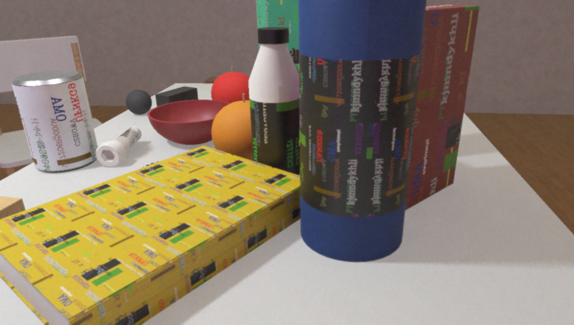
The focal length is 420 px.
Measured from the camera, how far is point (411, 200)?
0.40 meters

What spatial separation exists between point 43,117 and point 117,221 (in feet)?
0.73

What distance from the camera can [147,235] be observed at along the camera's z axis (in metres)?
0.31

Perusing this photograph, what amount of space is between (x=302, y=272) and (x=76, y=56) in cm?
196.5

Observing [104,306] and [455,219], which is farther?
[455,219]

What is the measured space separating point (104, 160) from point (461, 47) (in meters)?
0.41

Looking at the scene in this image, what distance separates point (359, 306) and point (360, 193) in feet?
0.25

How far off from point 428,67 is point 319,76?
0.405 feet

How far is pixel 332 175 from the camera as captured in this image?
0.995 ft

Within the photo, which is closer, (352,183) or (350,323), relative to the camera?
(350,323)

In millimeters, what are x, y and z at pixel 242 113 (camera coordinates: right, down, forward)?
(-50, -55, 469)

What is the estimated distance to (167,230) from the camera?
0.31m

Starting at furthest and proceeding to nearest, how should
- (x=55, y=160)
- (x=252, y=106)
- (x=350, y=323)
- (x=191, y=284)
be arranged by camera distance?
(x=55, y=160) → (x=252, y=106) → (x=191, y=284) → (x=350, y=323)

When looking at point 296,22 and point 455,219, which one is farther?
point 296,22

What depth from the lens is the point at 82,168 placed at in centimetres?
50.9

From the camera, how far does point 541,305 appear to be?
10.95 inches

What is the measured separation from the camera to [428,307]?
27.9 cm

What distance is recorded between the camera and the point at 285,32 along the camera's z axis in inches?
15.40

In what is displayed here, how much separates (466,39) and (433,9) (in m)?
0.06

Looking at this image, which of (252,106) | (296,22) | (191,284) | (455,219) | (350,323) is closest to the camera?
(350,323)

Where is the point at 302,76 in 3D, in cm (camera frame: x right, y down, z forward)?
(1.1, -6.2, 30.0)

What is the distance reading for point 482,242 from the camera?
0.35 metres

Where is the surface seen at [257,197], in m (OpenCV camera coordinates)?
(-0.025, 0.030, 0.358)
